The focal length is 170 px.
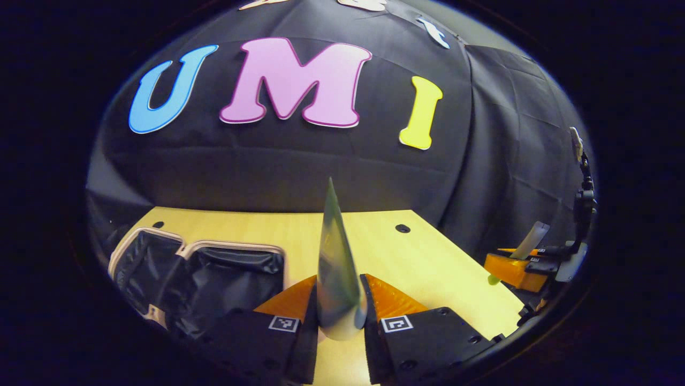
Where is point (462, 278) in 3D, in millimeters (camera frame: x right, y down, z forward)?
(314, 243, 315)

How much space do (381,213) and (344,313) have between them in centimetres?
60.4

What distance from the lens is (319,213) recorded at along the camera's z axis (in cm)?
59.9

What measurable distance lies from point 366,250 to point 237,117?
0.52 metres

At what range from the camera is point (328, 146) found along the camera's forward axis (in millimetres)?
445

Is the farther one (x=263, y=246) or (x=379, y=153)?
(x=379, y=153)

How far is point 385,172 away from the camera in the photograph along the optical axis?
55.0 cm

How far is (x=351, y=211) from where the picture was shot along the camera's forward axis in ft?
2.02

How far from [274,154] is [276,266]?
1.022ft

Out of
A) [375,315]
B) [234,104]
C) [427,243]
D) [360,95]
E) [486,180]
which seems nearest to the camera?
[375,315]

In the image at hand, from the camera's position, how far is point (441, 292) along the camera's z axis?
0.28 meters

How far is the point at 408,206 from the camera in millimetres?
691

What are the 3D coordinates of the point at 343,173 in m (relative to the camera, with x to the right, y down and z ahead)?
(0.007, -0.076, 0.513)

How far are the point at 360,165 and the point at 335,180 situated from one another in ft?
0.31

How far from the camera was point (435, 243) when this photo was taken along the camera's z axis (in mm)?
481

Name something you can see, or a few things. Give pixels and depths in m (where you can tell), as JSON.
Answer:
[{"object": "pink suitcase", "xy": [214, 268], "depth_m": 0.269}, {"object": "green tube", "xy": [335, 268]}]

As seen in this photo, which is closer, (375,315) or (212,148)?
(375,315)

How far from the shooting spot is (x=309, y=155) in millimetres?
447
